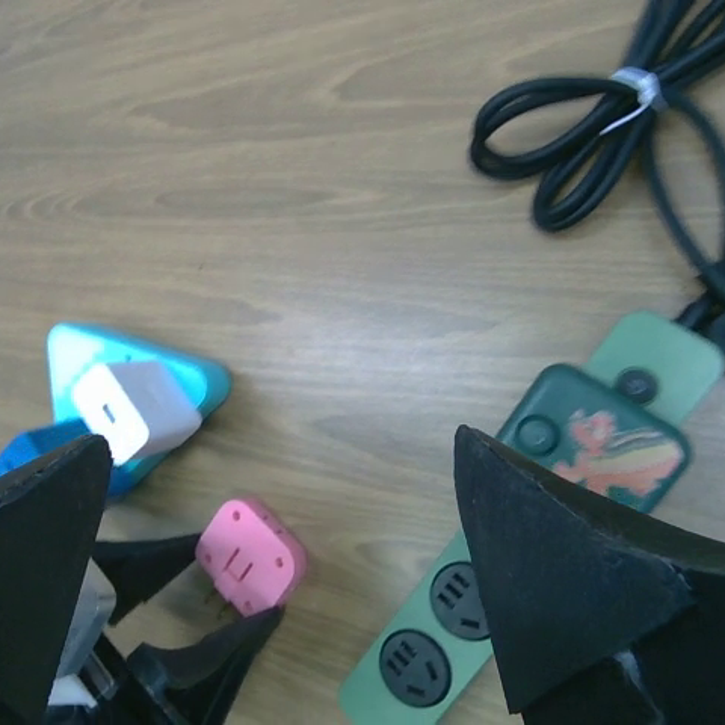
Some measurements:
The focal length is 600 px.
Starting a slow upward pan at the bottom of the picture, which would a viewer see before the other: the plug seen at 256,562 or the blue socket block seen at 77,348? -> The plug.
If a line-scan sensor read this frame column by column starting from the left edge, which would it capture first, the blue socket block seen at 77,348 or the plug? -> The blue socket block.
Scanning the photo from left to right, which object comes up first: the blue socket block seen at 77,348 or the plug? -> The blue socket block.
